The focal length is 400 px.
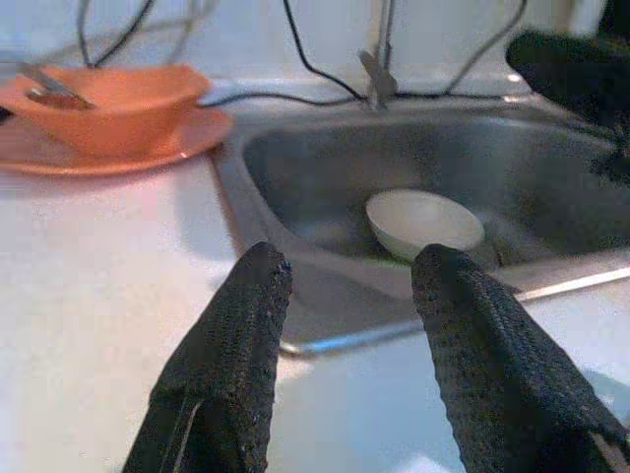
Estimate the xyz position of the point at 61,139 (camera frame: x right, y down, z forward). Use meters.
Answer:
(-0.218, -0.082, 0.334)

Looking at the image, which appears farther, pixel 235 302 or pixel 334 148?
pixel 334 148

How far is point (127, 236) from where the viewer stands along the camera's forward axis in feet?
0.85

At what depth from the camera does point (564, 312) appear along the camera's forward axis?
215mm

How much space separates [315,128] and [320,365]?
1.310ft

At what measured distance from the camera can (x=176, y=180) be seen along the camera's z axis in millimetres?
342

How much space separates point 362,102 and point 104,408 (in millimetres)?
537

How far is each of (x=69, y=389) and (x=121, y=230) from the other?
0.429 ft

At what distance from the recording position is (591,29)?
23.13 inches

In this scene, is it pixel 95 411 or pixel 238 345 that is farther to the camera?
pixel 95 411

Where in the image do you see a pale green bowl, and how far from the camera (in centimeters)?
(425, 222), 57.8 centimeters

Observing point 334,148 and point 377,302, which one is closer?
point 377,302

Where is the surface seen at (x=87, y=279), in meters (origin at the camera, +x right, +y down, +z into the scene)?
(-0.128, 0.023, 0.218)

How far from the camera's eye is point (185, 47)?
50.5 cm

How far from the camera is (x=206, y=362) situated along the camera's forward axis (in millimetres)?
64

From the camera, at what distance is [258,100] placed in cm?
56.2

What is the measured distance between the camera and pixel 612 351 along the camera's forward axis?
0.19 meters

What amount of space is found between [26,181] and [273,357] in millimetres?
340
